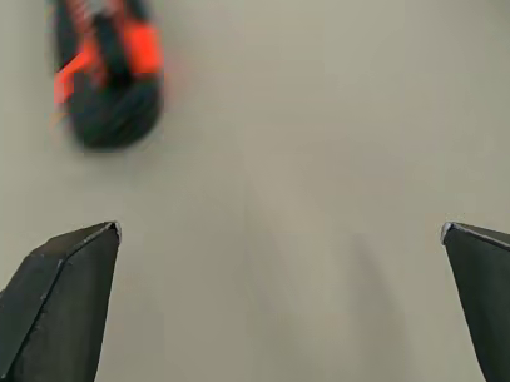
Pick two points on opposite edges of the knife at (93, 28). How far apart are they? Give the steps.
True size ≈ 3.4 cm
Endpoints: (54, 33), (149, 22)
Size in pixels = sqrt((149 - 54)^2 + (33 - 22)^2) = 96 px
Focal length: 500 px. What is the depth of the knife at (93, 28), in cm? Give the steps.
Depth = focal length * true size / size in pixels = 500 * 3.4 / 96 = 17.7 cm
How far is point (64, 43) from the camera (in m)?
0.175
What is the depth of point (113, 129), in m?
0.168
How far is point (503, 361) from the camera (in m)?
0.081
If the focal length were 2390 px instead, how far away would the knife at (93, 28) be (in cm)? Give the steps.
Depth = focal length * true size / size in pixels = 2390 * 3.4 / 96 = 84.6 cm
